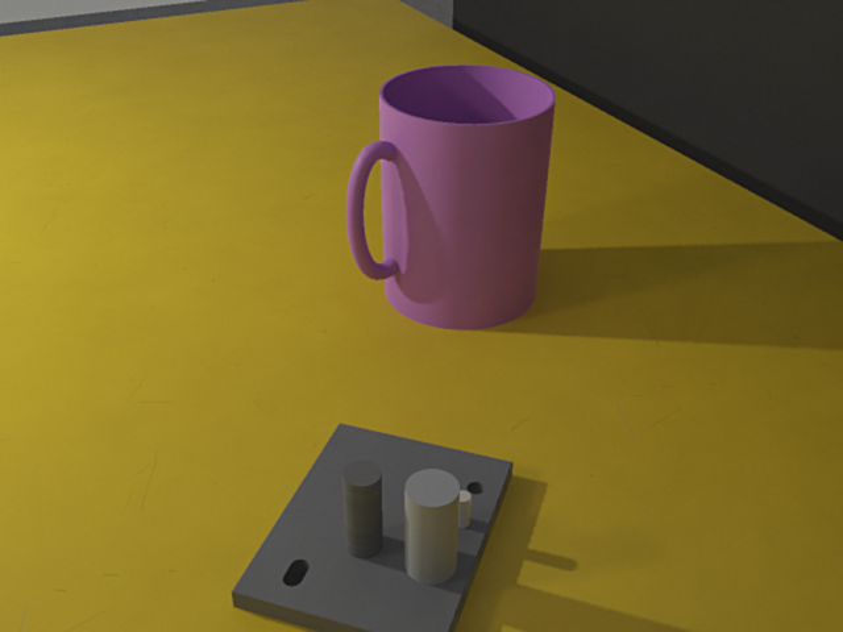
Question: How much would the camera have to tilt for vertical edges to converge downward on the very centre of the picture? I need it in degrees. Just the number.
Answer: 57

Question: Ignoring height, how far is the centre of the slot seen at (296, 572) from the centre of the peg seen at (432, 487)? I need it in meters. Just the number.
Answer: 0.055

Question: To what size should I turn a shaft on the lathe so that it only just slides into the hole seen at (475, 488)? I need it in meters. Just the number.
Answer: 0.008

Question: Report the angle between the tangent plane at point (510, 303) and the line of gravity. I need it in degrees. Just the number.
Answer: 1

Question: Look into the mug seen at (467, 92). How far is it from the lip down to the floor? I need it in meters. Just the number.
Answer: 0.120

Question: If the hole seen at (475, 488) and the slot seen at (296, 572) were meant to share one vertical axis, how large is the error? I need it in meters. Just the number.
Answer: 0.091

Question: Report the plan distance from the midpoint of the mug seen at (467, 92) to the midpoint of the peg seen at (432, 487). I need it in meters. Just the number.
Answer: 0.238

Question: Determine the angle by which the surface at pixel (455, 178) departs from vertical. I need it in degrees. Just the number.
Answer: 1

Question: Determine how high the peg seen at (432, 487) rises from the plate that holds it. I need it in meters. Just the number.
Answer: 0.043

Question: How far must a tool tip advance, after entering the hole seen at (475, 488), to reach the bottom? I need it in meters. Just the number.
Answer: 0.004

